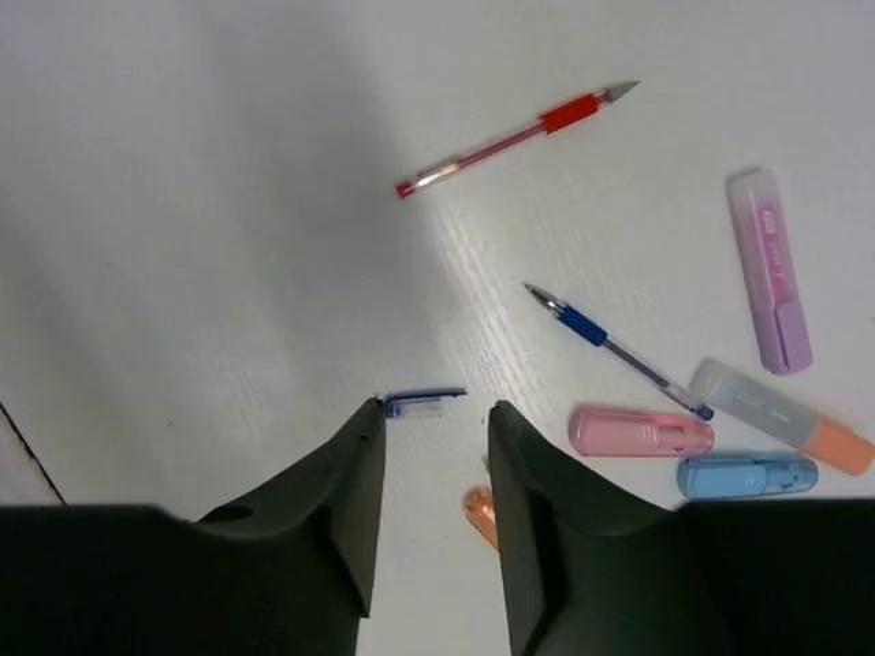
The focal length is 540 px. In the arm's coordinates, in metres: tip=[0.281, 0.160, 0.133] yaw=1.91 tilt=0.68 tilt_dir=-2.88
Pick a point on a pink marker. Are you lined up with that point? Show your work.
Pink marker: at (755, 204)
Where the gripper would land if lowered vertically: (422, 324)
Gap right in the image ≈ 0.181 m
Gap up in the image ≈ 0.065 m
Image right, in the arm's axes = (cos(yaw), sin(yaw)) = (cos(1.91), sin(1.91)) = (-0.333, 0.943)
Image up, in the arm's axes = (-sin(yaw), cos(yaw)) = (-0.943, -0.333)
Move = gap right × image right + gap up × image up = 0.181 × (-0.333, 0.943) + 0.065 × (-0.943, -0.333) = (-0.122, 0.149) m
Goal = tip + move = (0.281, 0.160) + (-0.122, 0.149) = (0.159, 0.309) m
Distance to move = √((-0.122)² + 0.149²) = 0.193 m
Lined up (within 0.02 m)? 0.193 ≥ 0.02, so no
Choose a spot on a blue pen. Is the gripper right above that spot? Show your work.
Blue pen: at (588, 328)
Where the gripper would land if lowered vertically: (422, 324)
Gap right in the image ≈ 0.092 m
Gap up in the image ≈ -0.003 m
Image right, in the arm's axes = (cos(yaw), sin(yaw)) = (cos(1.91), sin(1.91)) = (-0.333, 0.943)
Image up, in the arm's axes = (-sin(yaw), cos(yaw)) = (-0.943, -0.333)
Move = gap right × image right + gap up × image up = 0.092 × (-0.333, 0.943) + (-0.003) × (-0.943, -0.333) = (-0.028, 0.088) m
Goal = tip + move = (0.281, 0.160) + (-0.028, 0.088) = (0.253, 0.248) m
Distance to move = √((-0.028)² + 0.088²) = 0.092 m
Lined up (within 0.02 m)? 0.092 ≥ 0.02, so no
